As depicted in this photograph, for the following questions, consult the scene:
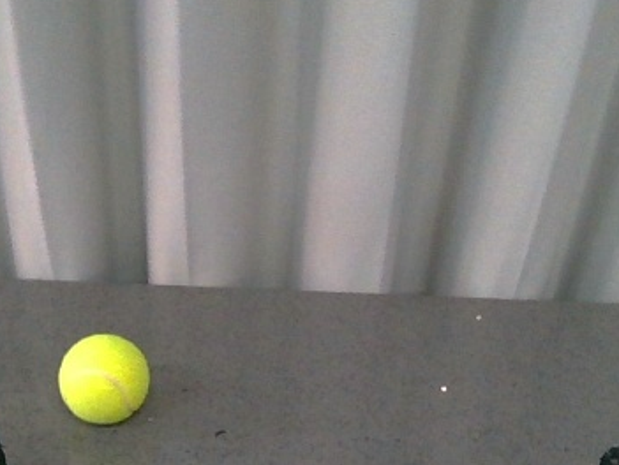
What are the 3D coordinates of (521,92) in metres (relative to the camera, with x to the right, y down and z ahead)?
(0.185, -0.122, 0.660)

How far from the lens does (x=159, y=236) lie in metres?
0.694

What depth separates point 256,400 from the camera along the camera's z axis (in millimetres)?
546

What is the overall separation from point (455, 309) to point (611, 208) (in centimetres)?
18.4

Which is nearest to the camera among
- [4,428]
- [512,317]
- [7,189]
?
[4,428]

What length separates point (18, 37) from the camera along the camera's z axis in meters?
0.586

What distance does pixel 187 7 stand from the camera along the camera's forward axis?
58.4 cm

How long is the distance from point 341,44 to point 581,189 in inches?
10.97

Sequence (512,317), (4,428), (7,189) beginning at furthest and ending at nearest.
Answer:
(512,317), (7,189), (4,428)

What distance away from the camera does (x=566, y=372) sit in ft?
2.060

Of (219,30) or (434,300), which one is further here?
(434,300)

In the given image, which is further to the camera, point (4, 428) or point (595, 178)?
point (595, 178)

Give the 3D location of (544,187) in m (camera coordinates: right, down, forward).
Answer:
(0.216, -0.040, 0.688)

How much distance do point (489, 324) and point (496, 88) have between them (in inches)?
8.60

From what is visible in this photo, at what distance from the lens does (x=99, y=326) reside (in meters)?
0.629

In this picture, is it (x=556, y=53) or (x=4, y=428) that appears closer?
(x=4, y=428)

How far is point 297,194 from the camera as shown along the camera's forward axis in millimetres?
703

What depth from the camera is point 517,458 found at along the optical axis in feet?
1.686

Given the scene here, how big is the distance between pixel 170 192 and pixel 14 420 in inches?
10.33

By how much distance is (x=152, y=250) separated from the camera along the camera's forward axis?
70.5 centimetres

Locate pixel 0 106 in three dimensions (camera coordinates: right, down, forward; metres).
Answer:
(-0.279, -0.114, 0.621)

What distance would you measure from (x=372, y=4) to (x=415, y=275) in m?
0.282

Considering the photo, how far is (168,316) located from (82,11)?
282mm
